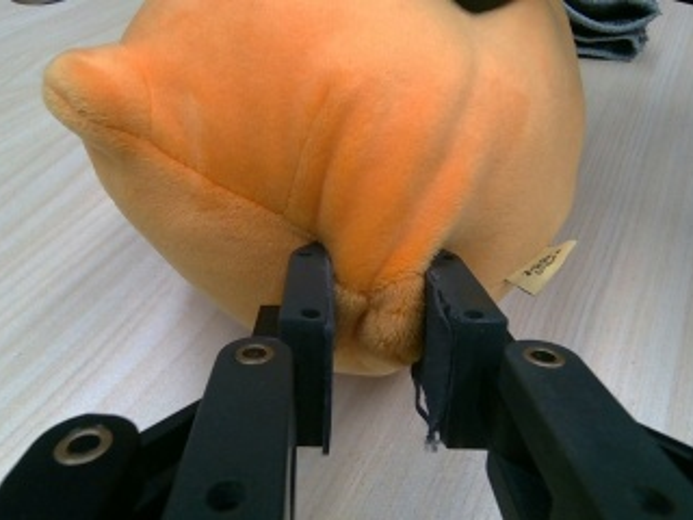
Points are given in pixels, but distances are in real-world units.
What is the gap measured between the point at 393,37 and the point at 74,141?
18.1cm

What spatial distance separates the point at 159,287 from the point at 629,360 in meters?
0.166

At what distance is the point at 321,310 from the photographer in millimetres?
76

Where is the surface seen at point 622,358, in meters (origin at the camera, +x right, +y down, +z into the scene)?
(0.094, 0.034, 0.162)

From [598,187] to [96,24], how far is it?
0.304 meters

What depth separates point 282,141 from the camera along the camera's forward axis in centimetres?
10.2

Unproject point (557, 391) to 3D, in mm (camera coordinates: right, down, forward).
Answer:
(28, 17, 63)

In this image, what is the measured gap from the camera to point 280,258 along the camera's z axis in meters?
0.100

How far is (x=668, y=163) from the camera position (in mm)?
230

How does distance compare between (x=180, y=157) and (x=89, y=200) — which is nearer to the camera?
(x=180, y=157)

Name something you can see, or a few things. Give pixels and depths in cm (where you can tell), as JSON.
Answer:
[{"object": "cloth", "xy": [613, 27], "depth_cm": 27.5}, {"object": "white tag", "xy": [542, 267]}]

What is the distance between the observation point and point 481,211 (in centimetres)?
9.6

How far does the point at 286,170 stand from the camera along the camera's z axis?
0.346 feet

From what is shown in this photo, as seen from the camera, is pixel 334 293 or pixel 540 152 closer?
pixel 334 293

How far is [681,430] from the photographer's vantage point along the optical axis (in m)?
0.148

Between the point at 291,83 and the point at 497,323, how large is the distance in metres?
0.063

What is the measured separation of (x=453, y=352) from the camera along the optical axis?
75mm
